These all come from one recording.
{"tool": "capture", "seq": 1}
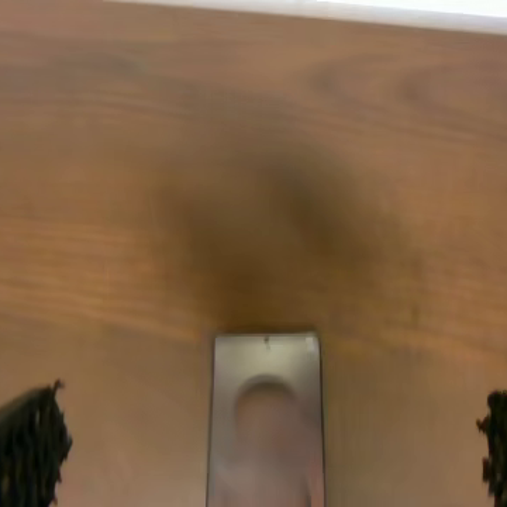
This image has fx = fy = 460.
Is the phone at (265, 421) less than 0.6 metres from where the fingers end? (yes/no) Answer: yes
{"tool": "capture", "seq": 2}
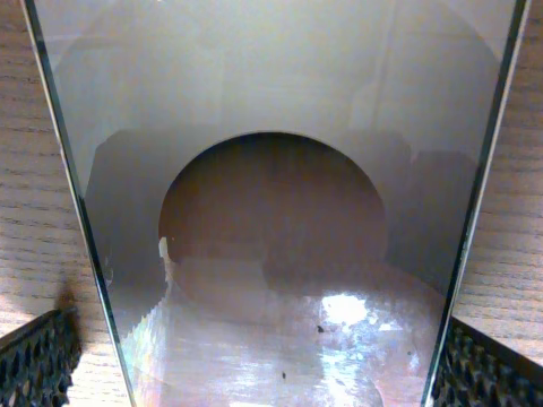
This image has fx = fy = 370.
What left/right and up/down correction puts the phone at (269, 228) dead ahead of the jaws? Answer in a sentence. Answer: Correction is 0.003 metres right and 0.031 metres up.
